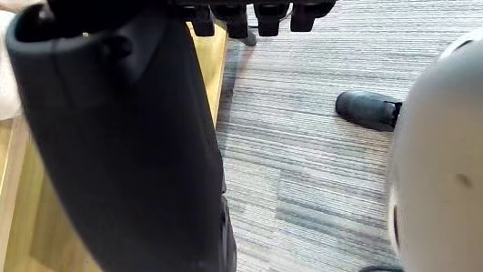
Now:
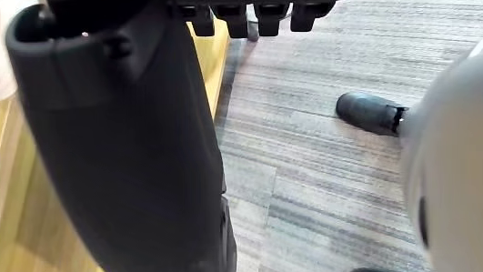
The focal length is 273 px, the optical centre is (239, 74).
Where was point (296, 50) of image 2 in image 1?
[294, 51]
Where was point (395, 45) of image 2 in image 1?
[391, 40]
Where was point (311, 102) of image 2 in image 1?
[311, 102]
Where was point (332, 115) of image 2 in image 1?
[332, 115]
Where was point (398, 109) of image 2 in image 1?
[396, 104]
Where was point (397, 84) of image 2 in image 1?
[395, 79]
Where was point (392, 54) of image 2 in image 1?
[388, 49]
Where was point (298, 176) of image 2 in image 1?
[302, 177]
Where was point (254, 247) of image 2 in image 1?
[262, 251]
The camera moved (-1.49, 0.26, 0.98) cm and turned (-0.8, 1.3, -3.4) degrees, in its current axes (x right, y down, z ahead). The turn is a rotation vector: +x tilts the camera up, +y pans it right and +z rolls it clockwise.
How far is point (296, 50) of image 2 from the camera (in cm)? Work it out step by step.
Match in image 1: (294, 51)
Lens distortion: small
With the camera's turn undone = (294, 51) rotated by (0.8, -1.3, 3.4) degrees = (289, 50)
Parallax in x = 289 - 296 = -7 px, too small to triangulate
Depth by eye ≈ 60.8 cm
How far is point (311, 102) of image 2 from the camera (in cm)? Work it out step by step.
Match in image 1: (311, 102)
Lens distortion: small
With the camera's turn undone = (311, 102) rotated by (0.8, -1.3, 3.4) degrees = (303, 102)
Parallax in x = 303 - 311 = -8 px, too small to triangulate
Depth by eye ≈ 57.6 cm
